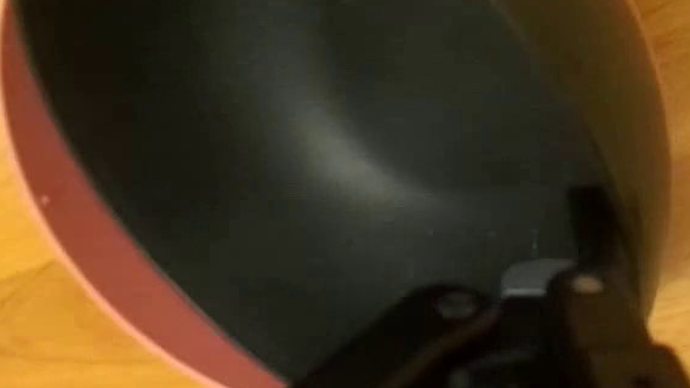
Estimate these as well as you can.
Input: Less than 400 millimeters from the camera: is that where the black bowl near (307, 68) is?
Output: Yes.
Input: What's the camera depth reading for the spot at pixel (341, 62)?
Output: ~251 millimeters.
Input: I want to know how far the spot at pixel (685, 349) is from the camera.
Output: ~286 millimeters.
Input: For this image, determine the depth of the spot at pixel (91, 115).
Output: ~234 millimeters.
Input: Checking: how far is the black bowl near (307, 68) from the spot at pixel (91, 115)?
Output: ~57 millimeters.
